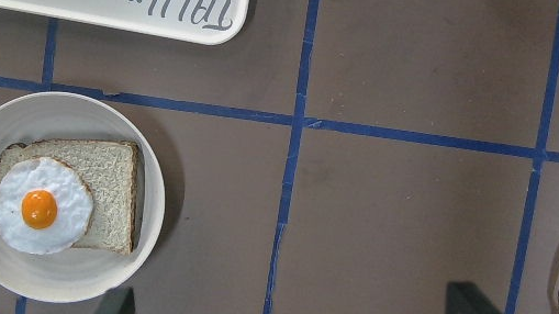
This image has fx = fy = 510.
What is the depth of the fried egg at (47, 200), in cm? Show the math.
True size ≈ 9.4 cm
Opposite edges: (6, 242), (76, 172)
Apparent size = sqrt((76 - 6)^2 + (242 - 172)^2) = 99 px
Depth = focal length * true size / apparent size = 510 * 9.4 / 99 = 48.4 cm
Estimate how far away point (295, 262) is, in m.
0.499
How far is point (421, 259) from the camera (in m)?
0.498
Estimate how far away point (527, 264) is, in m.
0.498
